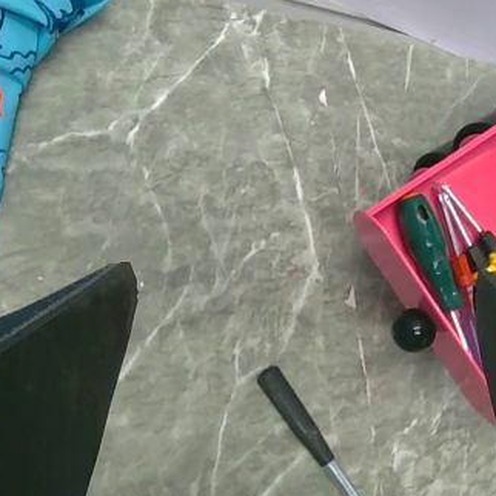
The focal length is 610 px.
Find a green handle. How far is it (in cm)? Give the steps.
Pixel: (416, 217)
Edges: (407, 196), (453, 310)
Span in the image = √((453 − 407)² + (310 − 196)²) = 123 px
Physical span ≈ 8.6 cm
Distance = focal length × physical span / span in the image = 610 × 8.6 / 123 = 42.7 cm
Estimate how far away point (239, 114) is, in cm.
52.4
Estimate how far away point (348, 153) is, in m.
0.568
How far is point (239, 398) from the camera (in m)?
0.436
